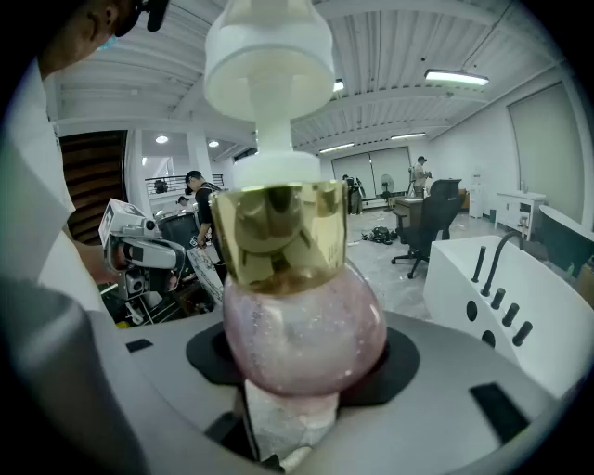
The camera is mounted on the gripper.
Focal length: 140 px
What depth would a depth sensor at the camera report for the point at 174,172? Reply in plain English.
I'd say 4.28 metres.
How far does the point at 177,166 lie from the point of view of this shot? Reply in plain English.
It's roughly 4.33 metres from the lens.
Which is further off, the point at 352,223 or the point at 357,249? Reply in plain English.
The point at 352,223, it's more distant.
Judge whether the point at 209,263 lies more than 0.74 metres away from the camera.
yes
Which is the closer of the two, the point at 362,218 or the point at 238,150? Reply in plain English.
That's the point at 362,218.
